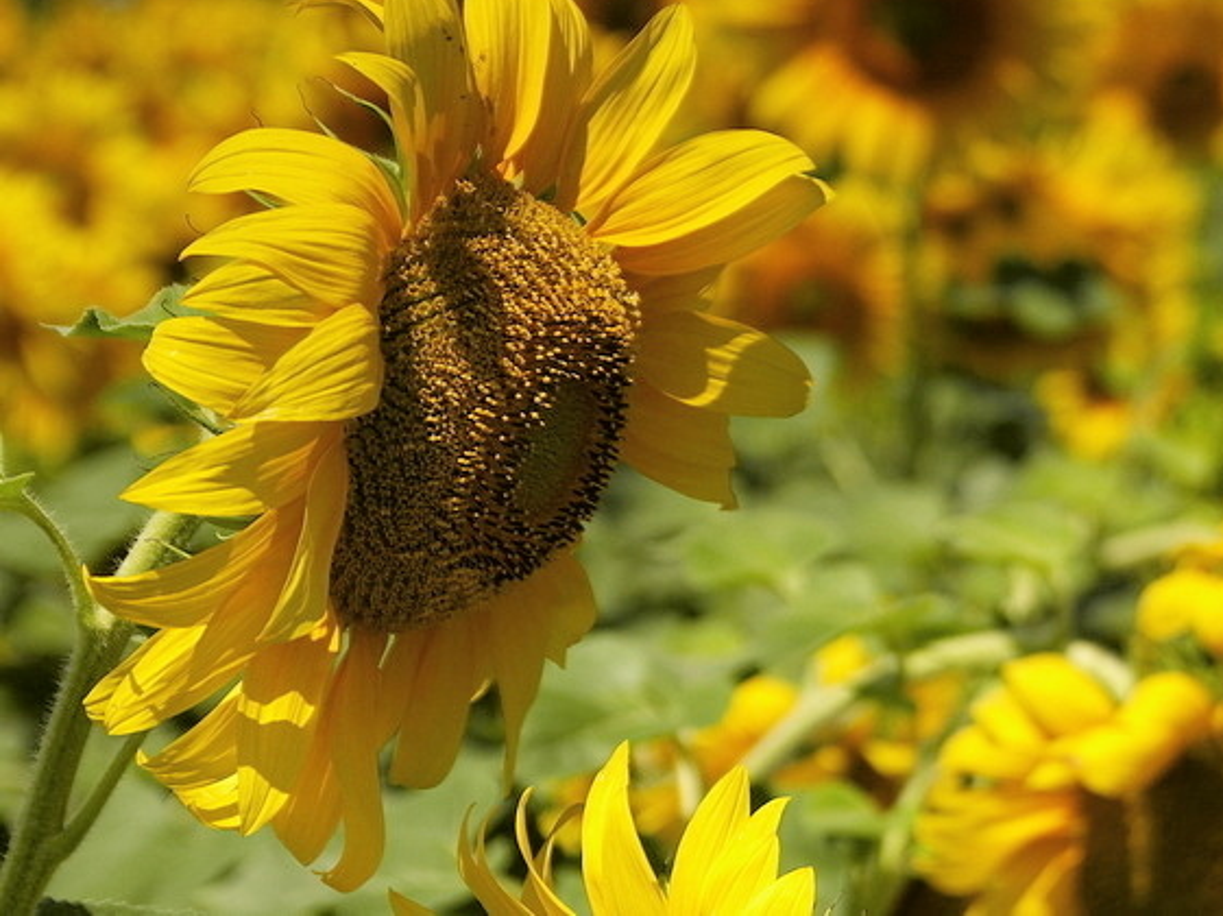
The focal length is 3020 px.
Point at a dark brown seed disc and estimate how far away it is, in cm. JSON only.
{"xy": [482, 408], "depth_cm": 83.8}
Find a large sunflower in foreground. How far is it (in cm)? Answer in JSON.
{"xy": [437, 395], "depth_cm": 82.9}
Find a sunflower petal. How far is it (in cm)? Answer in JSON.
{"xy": [709, 203], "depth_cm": 89.5}
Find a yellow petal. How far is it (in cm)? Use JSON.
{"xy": [432, 70], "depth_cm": 83.1}
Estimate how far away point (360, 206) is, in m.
0.815
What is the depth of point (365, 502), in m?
0.821
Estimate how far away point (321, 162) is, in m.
0.804
